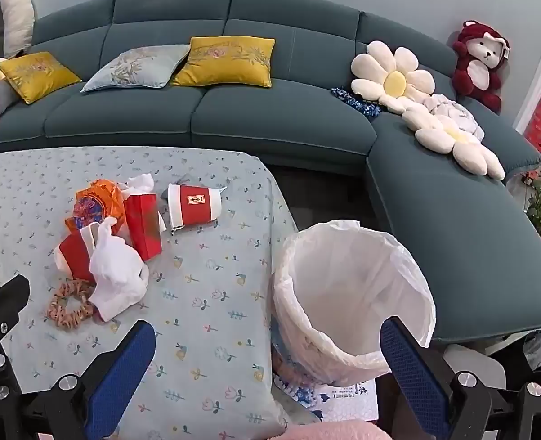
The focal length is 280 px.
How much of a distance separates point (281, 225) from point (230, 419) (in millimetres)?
462

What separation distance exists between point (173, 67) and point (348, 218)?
1.046m

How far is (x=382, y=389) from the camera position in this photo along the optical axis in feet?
2.002

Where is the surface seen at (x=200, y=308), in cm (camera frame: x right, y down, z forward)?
(-9.3, 11.5, 34.8)

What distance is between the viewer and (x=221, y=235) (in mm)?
446

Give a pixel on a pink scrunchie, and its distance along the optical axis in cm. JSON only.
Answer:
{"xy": [69, 304], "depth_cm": 30.9}

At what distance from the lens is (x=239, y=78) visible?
41.84 inches

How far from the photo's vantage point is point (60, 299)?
310 millimetres

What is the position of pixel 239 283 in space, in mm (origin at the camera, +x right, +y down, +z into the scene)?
(-43, 89, 386)

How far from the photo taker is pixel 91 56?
1175 mm

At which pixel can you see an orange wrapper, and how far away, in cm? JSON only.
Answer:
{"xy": [93, 204], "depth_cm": 38.3}

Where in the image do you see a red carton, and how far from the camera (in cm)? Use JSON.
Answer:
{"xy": [142, 225], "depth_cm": 35.2}

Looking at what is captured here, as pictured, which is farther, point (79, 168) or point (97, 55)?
point (97, 55)

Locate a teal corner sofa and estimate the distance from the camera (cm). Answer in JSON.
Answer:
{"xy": [268, 118], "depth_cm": 96.6}

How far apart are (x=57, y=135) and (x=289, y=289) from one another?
1174mm

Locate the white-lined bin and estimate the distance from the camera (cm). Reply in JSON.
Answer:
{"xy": [351, 294], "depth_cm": 53.9}

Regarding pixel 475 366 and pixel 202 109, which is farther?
pixel 202 109

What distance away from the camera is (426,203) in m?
0.694

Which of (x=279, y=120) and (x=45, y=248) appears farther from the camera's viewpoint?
(x=279, y=120)

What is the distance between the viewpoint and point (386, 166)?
88.7 centimetres

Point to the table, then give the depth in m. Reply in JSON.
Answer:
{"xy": [204, 338], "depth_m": 0.318}

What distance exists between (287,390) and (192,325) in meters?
0.290

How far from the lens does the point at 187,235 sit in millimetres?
435
